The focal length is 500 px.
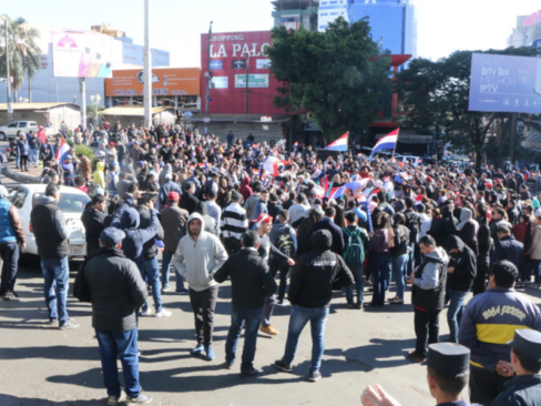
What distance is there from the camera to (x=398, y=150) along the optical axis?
47.7 meters

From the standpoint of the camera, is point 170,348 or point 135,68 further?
point 135,68

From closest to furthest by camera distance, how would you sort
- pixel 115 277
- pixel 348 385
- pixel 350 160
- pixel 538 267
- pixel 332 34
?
pixel 115 277, pixel 348 385, pixel 538 267, pixel 350 160, pixel 332 34

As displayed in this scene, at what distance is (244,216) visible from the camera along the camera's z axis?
8.37 metres

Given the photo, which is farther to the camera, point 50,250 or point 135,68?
point 135,68

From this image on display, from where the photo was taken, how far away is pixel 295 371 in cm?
588

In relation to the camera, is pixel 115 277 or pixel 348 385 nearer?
pixel 115 277

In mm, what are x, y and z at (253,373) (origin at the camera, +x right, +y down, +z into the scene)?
(-192, 1895, 5614)

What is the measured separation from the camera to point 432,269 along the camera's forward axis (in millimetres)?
6120

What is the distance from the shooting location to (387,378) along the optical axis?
19.3 ft

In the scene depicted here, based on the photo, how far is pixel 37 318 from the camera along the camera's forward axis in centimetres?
693

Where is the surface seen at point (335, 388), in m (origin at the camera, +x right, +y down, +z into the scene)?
(0.71, 2.03, 5.53)

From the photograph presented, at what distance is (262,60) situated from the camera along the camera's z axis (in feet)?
160

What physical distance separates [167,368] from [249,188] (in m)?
7.11

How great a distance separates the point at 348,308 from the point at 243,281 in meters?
3.41

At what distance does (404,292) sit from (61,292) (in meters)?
5.72

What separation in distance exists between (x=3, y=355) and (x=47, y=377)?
2.82ft

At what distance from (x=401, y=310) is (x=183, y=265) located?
4095mm

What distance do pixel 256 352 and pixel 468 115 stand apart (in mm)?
36232

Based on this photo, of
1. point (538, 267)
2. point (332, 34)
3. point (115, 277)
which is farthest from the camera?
point (332, 34)

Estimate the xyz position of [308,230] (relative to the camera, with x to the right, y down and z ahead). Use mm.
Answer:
(593, 422, 7854)

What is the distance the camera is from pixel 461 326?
14.9ft

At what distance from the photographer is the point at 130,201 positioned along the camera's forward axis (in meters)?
7.71
